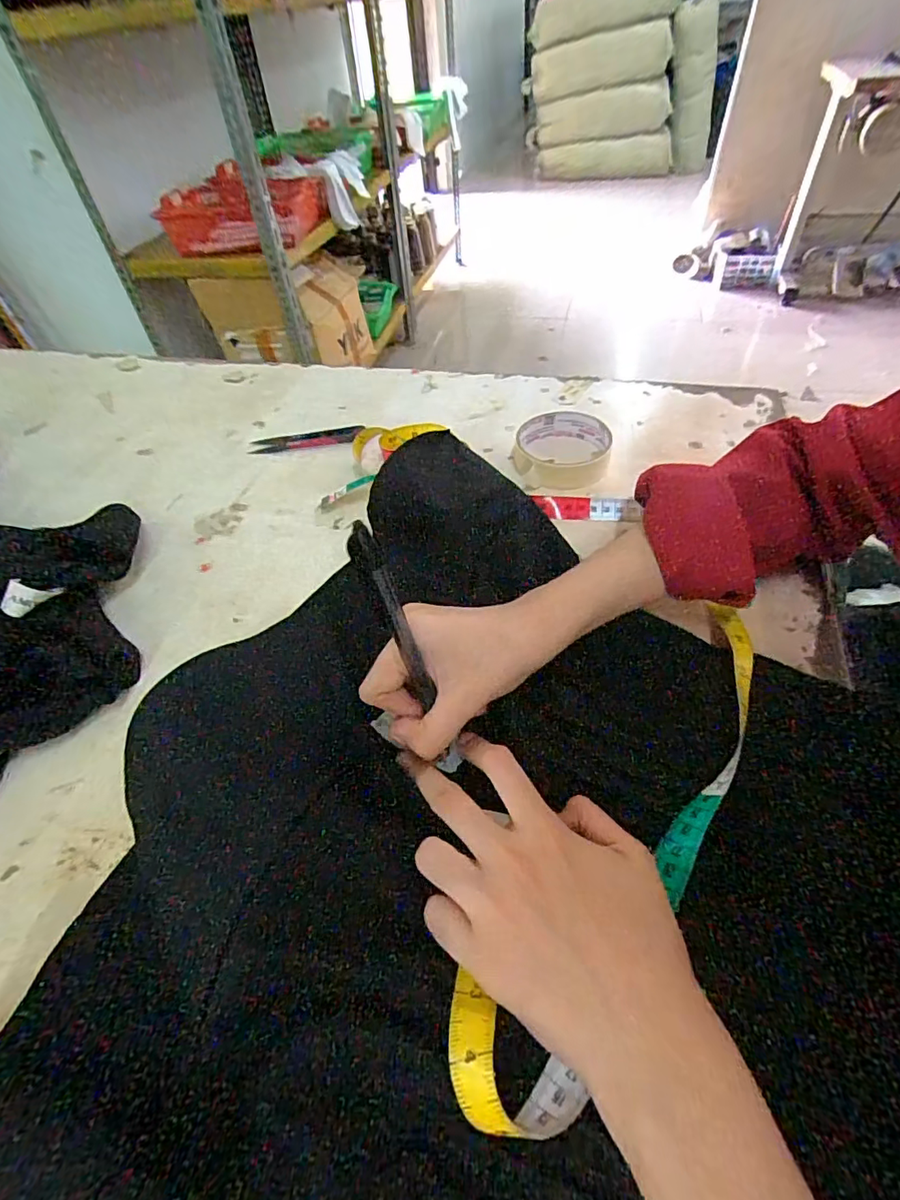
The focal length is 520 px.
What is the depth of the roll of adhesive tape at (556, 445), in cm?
45.8
